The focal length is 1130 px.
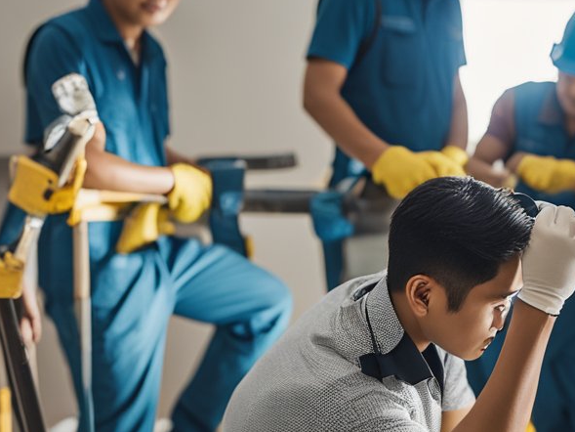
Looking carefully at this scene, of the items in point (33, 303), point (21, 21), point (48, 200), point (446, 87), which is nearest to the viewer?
point (48, 200)

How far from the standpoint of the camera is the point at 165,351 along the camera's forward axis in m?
3.79

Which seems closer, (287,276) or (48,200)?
(48,200)

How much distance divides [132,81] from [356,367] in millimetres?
1436

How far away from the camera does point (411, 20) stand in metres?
2.67

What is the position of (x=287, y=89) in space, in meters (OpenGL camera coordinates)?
(0.00, 0.42, -3.69)

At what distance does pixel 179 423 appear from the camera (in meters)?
2.96

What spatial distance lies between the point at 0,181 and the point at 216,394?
4.07 feet

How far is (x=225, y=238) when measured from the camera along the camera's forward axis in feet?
8.86

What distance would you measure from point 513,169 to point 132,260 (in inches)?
35.2

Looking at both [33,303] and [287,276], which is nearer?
[33,303]

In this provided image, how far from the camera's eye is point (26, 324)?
84.8 inches

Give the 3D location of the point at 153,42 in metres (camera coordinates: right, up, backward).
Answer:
(-0.33, 0.42, -2.72)

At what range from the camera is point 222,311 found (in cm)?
272

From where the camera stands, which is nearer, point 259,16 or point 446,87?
point 446,87

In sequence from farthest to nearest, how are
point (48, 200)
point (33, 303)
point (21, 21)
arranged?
point (21, 21) > point (33, 303) > point (48, 200)

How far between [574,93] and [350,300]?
1384 millimetres

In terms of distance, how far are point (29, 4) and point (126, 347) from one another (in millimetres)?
1539

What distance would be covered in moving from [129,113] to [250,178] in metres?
1.32

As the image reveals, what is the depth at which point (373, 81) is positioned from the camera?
266 cm

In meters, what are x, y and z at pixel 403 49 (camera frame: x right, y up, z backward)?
(0.27, 0.39, -2.66)

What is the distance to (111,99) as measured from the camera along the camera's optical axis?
252 cm

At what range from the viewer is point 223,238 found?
2701 millimetres
